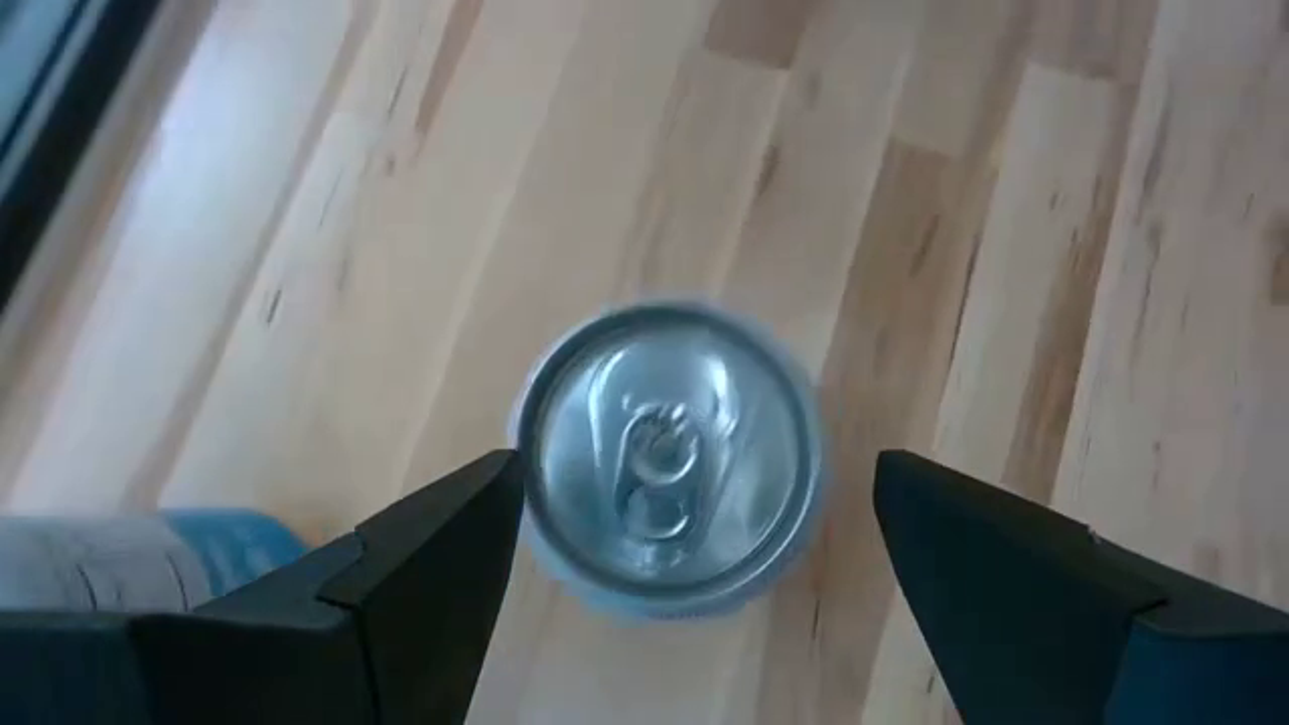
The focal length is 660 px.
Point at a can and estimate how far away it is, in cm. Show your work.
Pixel: (669, 431)
Edge pixels: (646, 306), (695, 614)
Apparent span = √((695 - 646)² + (614 - 306)²) = 312 px
Real span ≈ 5.6 cm
Distance from the camera = focal length · real span / apparent span = 660 · 5.6 / 312 = 11.8 cm
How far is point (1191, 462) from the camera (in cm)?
22.6
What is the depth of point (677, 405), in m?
0.117
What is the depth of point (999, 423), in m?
0.232
